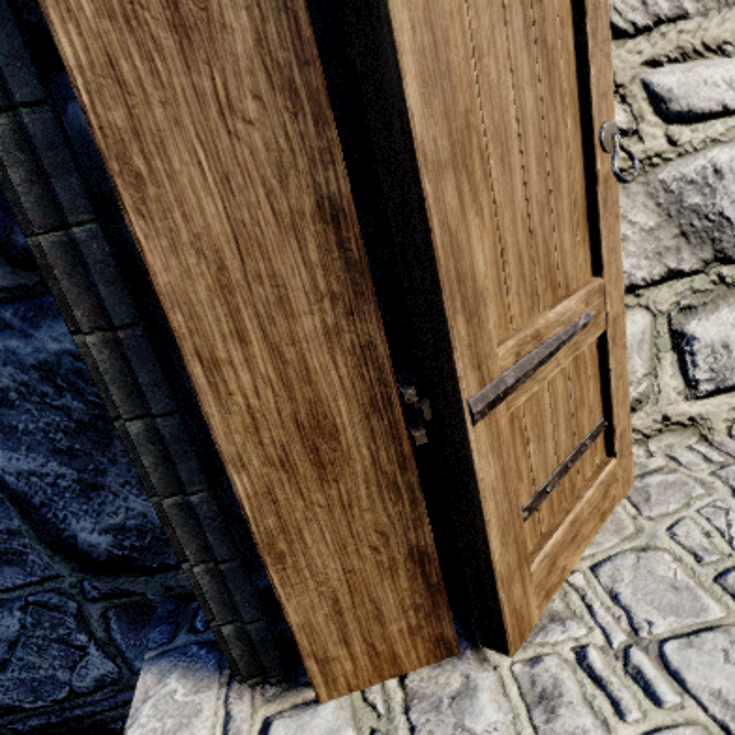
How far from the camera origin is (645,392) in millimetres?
1875

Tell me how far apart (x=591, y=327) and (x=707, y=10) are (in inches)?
34.8

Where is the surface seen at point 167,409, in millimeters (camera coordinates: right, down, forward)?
(-383, 92, 1252)

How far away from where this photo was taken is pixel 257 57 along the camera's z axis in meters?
1.01

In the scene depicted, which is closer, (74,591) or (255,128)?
(255,128)

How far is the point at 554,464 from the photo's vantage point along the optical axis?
149cm

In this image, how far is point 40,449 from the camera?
1.69 m

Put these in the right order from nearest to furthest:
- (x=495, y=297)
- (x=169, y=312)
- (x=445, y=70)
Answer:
(x=445, y=70), (x=169, y=312), (x=495, y=297)

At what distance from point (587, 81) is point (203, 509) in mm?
1302

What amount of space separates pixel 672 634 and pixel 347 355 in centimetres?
99

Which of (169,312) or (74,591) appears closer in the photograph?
(169,312)

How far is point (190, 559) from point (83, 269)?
2.11 ft

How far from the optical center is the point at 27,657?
3.67 metres

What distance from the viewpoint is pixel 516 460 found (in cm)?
134

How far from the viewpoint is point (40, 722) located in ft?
12.5

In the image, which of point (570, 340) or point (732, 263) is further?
point (732, 263)

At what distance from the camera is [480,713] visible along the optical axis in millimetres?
1224

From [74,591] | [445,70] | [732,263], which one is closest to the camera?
[445,70]

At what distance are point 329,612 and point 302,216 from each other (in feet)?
2.73

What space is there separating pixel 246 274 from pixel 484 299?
0.43 m

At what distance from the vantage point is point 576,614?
1408 millimetres

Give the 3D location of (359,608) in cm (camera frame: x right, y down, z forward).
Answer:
(-1, 55, 132)

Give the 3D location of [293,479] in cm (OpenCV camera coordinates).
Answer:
(-14, 23, 121)
